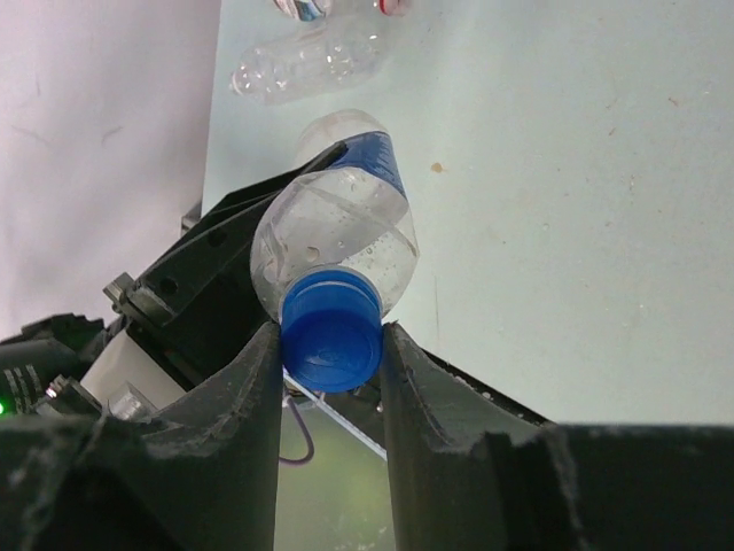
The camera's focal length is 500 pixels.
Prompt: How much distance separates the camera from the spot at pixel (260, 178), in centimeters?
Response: Approx. 61.0 centimeters

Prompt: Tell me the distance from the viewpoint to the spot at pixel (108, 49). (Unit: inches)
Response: Approx. 23.4 inches

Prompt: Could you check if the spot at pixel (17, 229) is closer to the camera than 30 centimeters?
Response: No

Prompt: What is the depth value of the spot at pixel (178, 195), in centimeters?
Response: Approx. 73.4 centimeters

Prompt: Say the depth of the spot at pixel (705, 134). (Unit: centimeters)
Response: Approx. 31.1 centimeters

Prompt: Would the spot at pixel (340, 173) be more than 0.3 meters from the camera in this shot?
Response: No

